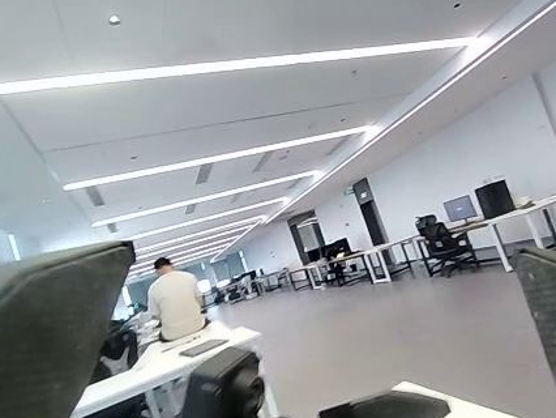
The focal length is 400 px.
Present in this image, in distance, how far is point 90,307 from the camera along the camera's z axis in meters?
0.08

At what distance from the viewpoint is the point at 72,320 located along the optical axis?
76 millimetres

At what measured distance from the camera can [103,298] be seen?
0.09 m

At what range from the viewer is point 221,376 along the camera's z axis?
0.586 feet

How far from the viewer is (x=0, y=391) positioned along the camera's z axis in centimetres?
6.0

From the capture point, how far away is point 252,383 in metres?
0.19

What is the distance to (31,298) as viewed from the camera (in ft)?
0.22

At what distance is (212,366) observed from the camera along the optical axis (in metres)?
0.19

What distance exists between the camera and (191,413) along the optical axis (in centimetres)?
18.4
